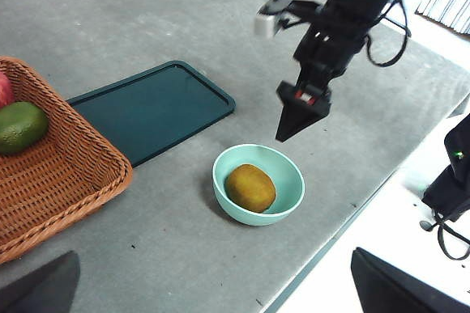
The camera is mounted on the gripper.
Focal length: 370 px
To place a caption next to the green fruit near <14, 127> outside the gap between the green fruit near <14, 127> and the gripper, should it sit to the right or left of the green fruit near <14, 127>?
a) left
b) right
a
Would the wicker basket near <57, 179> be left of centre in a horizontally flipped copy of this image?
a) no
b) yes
a
